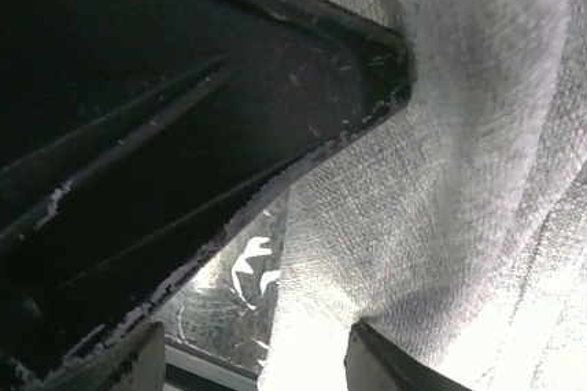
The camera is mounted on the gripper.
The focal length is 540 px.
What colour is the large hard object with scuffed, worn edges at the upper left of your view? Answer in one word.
Black

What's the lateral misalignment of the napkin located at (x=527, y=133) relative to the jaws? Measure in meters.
Measured sideways from the fingers, the position of the napkin located at (x=527, y=133) is 0.053m to the right.

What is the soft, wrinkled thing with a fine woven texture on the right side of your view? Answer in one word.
Cloth

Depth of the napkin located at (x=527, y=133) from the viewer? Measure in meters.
The distance from the camera to the napkin located at (x=527, y=133) is 0.102m.

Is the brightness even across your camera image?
No, the lower right is very bright and washed out while the left side is dark.

